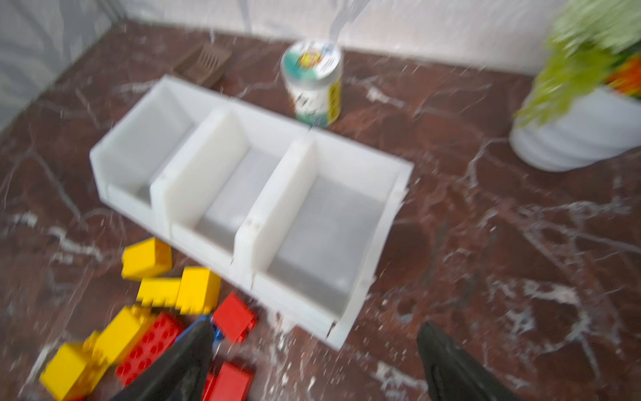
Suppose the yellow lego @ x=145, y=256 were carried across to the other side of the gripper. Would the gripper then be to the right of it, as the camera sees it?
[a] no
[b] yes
a
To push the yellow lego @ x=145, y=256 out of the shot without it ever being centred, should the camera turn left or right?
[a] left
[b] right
b
